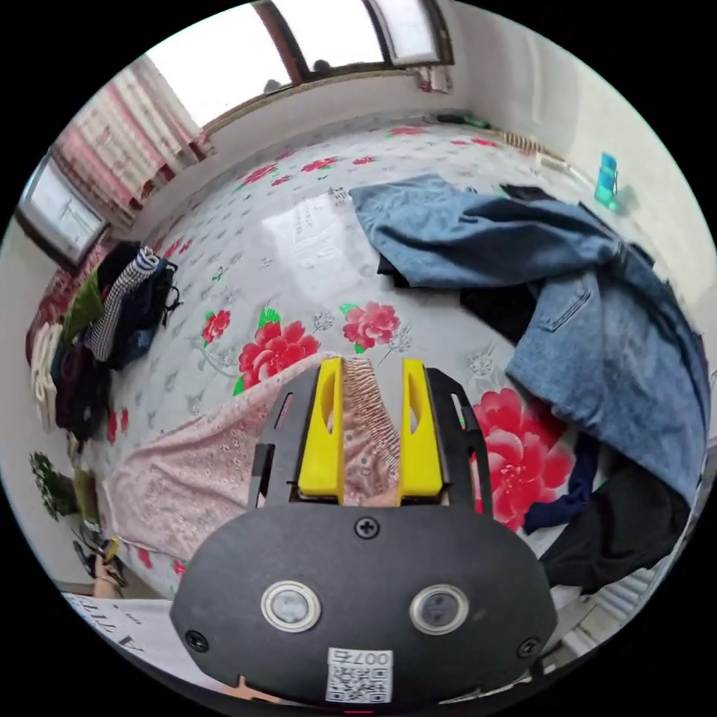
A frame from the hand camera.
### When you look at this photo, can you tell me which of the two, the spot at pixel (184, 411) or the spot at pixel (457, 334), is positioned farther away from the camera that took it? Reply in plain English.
The spot at pixel (184, 411) is the farther one.

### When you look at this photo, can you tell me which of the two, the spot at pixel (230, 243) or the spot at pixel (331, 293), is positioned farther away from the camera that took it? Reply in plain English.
The spot at pixel (230, 243) is the farther one.

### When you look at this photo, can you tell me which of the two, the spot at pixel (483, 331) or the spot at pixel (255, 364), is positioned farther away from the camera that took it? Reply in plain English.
The spot at pixel (255, 364) is the farther one.

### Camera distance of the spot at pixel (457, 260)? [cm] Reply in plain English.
Its depth is about 31.4 cm.

